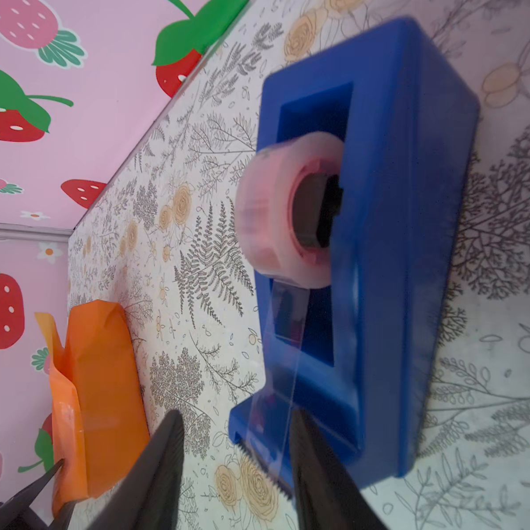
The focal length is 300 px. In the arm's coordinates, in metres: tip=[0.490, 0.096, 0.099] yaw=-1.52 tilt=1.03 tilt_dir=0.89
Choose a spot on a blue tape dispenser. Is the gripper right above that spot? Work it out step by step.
Blue tape dispenser: pixel (391, 229)
Going straight down, the gripper lands at: (313, 405)
Error right in the image: about 0.038 m
Error up in the image: about 0.059 m
Image right, in the arm's axes = (cos(yaw), sin(yaw)) = (cos(-1.52), sin(-1.52)) = (0.051, -0.999)
Image up, in the arm's axes = (-sin(yaw), cos(yaw)) = (0.999, 0.051)
Move = error right * image right + error up * image up = 0.038 * (0.051, -0.999) + 0.059 * (0.999, 0.051) = (0.061, -0.035) m
New position = tip + move = (0.490, 0.096) + (0.061, -0.035) = (0.551, 0.061) m
Length of the move = sqrt(0.061^2 + (-0.035)^2) = 0.070 m
Lined up (within 0.02 m)? 0.070 >= 0.02, so no
